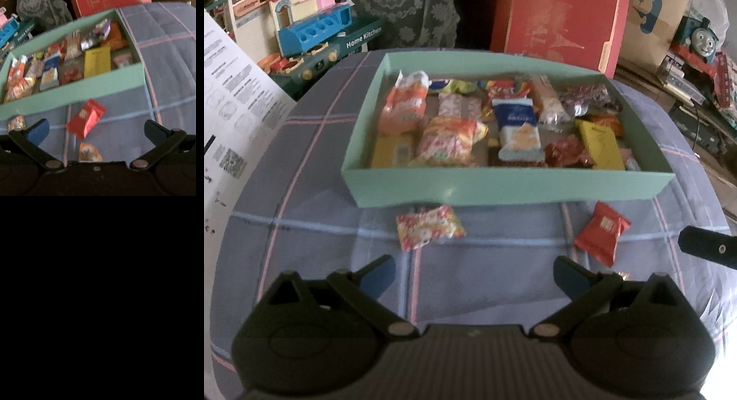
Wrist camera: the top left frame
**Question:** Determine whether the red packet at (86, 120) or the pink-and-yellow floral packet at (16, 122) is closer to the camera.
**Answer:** red packet

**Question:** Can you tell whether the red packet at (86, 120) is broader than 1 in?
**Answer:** yep

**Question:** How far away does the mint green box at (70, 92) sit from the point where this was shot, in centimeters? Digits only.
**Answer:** 26.9

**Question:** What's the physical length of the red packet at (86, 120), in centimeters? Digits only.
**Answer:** 7.2

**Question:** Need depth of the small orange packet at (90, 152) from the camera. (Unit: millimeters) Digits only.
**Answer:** 210

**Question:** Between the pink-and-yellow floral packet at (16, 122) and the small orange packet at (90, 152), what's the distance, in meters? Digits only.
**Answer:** 0.197

